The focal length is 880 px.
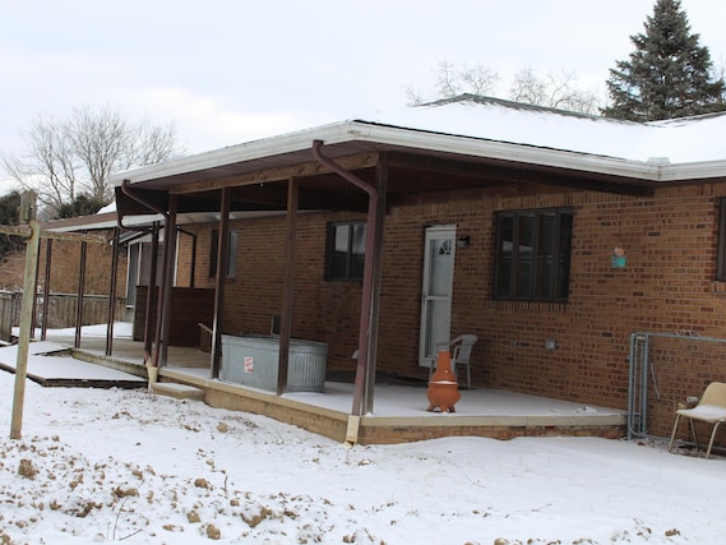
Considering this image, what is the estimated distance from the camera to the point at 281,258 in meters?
15.1

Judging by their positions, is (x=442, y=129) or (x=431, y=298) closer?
(x=442, y=129)

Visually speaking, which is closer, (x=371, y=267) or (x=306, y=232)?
(x=371, y=267)

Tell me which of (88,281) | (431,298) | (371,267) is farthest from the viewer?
(88,281)

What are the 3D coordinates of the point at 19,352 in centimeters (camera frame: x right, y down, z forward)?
(-279, 65, 710)

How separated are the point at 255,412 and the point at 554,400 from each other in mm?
3386

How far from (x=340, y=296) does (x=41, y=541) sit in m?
8.95

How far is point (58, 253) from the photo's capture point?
1055 inches

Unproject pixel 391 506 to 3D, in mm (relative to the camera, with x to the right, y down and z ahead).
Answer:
(195, 1619, 6076)

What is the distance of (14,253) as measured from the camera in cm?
2972

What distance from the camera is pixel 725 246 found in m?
8.68

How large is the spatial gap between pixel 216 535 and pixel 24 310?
2.92 meters

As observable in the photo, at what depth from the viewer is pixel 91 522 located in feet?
16.8

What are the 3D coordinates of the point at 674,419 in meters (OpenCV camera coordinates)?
(3.18, 1.50, 8.97)

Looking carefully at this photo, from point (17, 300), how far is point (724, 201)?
13.4 metres

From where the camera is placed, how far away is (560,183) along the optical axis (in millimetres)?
8970

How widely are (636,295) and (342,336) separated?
5.23m

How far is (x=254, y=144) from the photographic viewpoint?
851cm

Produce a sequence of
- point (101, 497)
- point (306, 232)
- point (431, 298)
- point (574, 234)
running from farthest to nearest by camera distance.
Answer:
point (306, 232) → point (431, 298) → point (574, 234) → point (101, 497)

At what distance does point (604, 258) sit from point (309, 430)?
12.4 ft

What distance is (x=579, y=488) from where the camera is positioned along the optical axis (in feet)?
22.3

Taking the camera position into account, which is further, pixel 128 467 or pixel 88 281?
pixel 88 281

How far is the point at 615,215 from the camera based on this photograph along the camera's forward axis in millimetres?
9616
